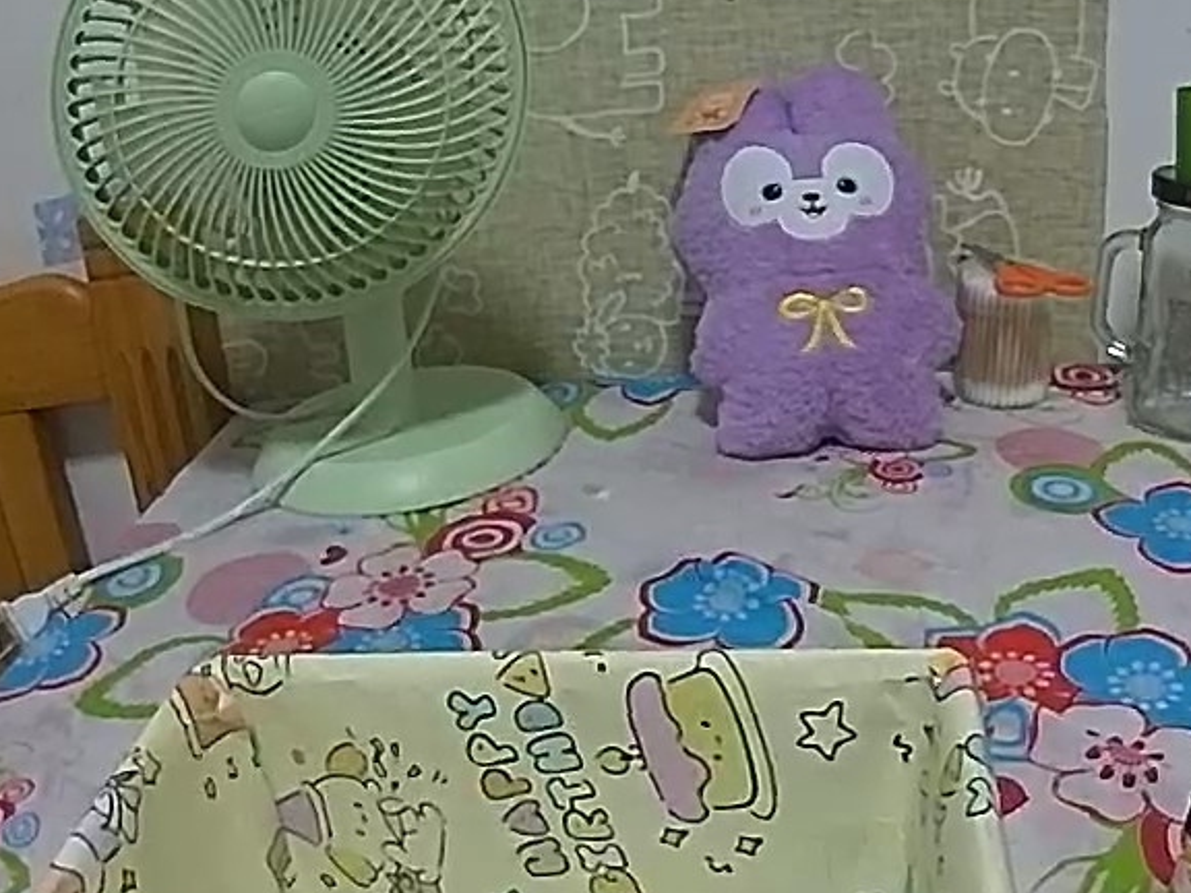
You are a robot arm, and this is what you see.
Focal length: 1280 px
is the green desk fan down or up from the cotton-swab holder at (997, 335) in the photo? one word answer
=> Up.
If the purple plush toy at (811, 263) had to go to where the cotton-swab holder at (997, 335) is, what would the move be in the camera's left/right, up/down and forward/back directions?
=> Right: 104 millimeters / down: 26 millimeters / forward: 56 millimeters.
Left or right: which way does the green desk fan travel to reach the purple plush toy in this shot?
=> Right.
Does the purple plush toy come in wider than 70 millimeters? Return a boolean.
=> True
